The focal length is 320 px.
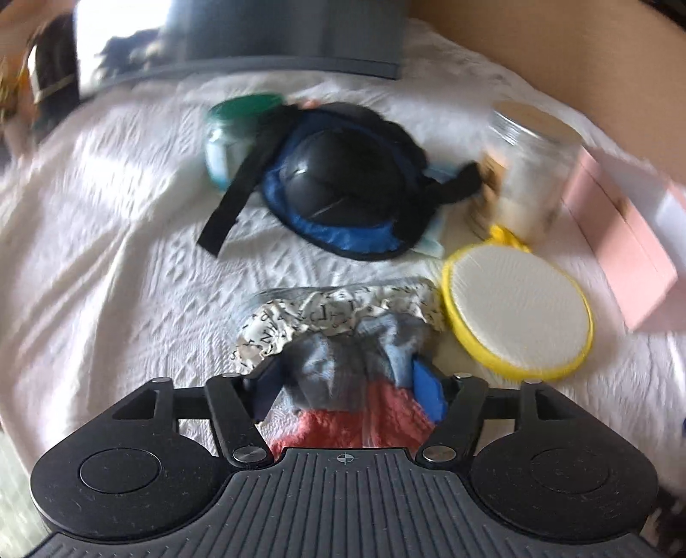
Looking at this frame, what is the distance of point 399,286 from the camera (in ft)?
0.59

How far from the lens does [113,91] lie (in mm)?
382

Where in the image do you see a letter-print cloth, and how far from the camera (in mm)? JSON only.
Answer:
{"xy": [339, 313], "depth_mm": 146}

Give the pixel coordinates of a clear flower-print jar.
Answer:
(528,172)

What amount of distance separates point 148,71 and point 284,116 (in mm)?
404

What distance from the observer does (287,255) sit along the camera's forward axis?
0.22 m

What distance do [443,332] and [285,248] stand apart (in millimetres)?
123

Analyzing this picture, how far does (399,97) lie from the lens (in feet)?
1.05

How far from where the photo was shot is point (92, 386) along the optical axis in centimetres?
14.4

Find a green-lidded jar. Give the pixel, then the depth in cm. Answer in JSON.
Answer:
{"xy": [234, 133], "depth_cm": 21.4}

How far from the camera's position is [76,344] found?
162 millimetres

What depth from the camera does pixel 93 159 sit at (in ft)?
0.97

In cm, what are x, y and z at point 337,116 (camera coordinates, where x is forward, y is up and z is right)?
(22.2, 12.8, -0.5)

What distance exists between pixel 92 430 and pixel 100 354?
0.14m

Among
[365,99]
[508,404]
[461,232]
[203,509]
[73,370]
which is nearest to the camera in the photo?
[203,509]

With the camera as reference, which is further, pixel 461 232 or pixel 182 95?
pixel 182 95

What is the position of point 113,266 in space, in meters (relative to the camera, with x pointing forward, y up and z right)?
(0.206, 0.014, -0.182)

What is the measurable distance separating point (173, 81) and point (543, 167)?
53.3 centimetres

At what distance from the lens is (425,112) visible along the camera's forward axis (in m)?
0.32

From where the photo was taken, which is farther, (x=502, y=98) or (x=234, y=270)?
(x=502, y=98)
